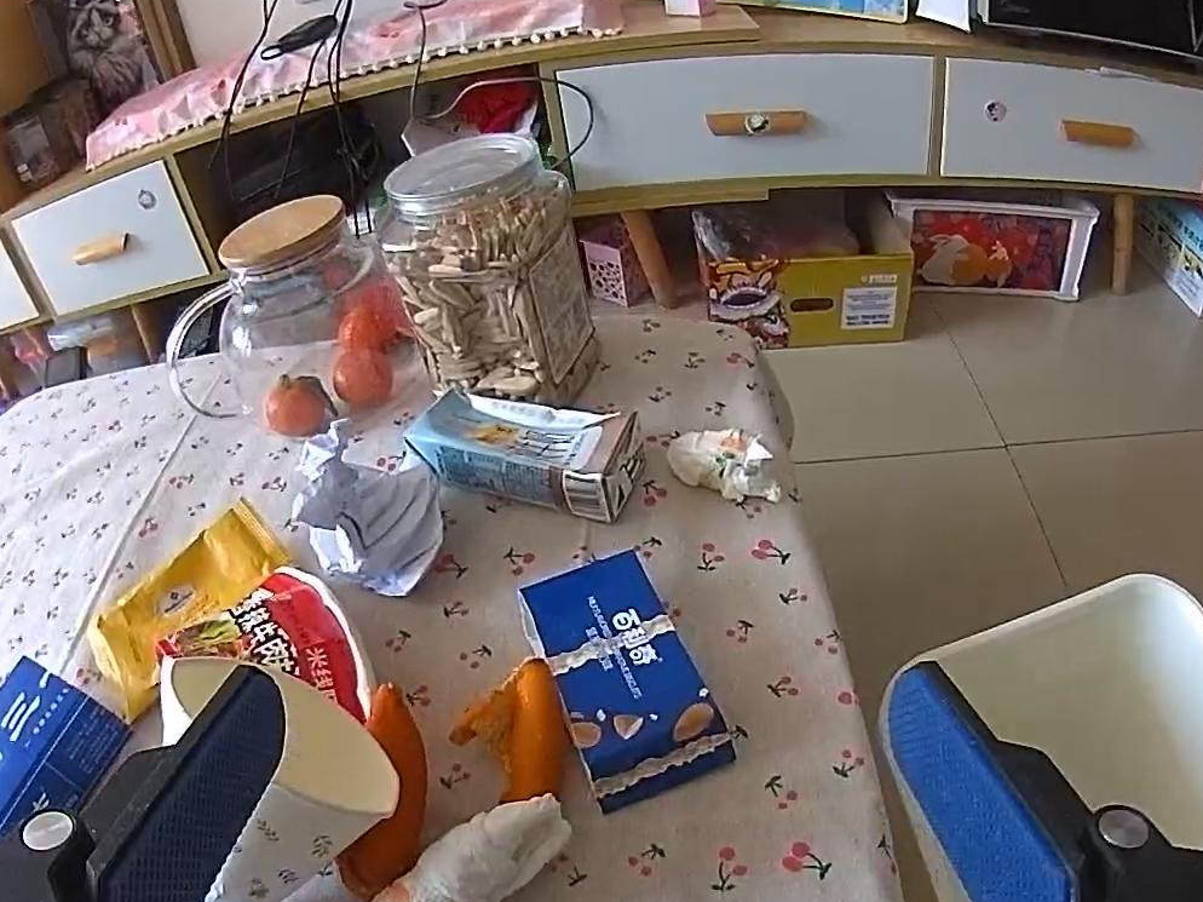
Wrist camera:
Cropping away the half of the image with the part of the white bin @ column 1124, row 684, which half would be kept, left or right?
left
Which half of the picture would contain the part of the white bin @ column 1124, row 684, right or left, after a flip that keeps the left and right edges where they are?
right
